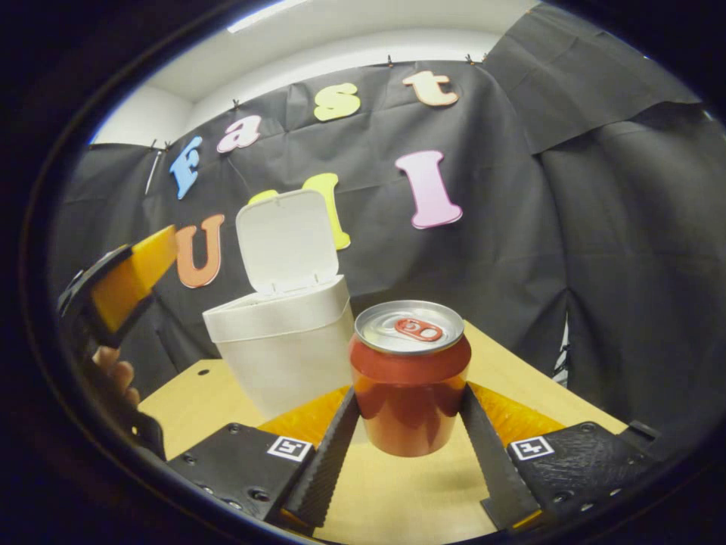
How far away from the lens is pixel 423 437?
4.04 inches

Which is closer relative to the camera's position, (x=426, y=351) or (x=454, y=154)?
(x=426, y=351)

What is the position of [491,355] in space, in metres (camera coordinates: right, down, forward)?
(0.301, 0.227, 0.485)

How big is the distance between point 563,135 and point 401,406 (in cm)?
88.1

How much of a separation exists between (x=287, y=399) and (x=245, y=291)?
647 millimetres

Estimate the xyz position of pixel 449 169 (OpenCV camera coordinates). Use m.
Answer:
(0.271, -0.394, 0.701)

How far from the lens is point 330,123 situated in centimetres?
79.3

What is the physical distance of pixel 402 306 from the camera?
12.1cm

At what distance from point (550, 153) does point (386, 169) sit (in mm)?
580

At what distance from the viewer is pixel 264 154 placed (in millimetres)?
819

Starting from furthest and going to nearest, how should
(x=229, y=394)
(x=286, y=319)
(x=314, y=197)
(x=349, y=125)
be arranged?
(x=349, y=125) > (x=229, y=394) > (x=314, y=197) > (x=286, y=319)

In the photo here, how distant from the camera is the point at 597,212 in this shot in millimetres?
423

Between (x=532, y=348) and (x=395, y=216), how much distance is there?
74.5 cm

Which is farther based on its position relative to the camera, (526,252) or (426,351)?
(526,252)

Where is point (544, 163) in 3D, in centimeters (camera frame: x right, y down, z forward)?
(59.4, -45.0, 57.6)

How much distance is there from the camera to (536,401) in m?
0.269

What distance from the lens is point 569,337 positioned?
634 mm

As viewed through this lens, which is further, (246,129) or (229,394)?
(246,129)

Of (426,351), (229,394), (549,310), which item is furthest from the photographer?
(549,310)

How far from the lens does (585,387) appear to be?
1.697ft

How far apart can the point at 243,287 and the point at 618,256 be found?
1.237 meters

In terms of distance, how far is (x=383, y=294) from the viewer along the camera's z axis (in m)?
0.778

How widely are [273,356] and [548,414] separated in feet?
1.367
